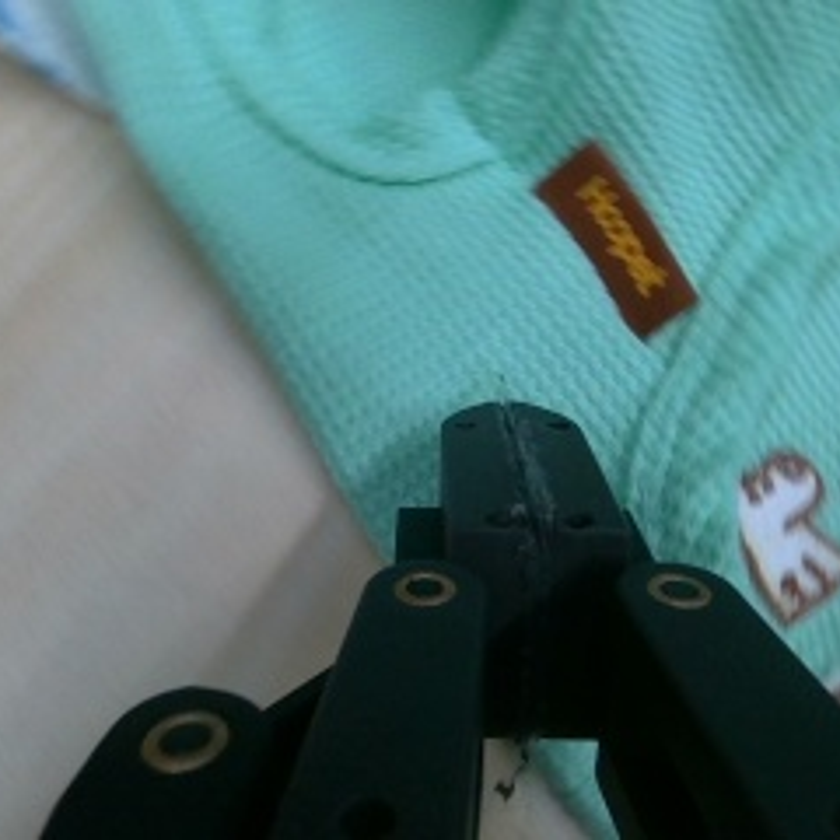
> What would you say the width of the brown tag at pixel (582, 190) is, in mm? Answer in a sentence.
Edge to edge, the brown tag at pixel (582, 190) spans 12 mm.
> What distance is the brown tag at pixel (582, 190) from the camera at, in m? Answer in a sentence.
The range from the camera to the brown tag at pixel (582, 190) is 0.130 m.
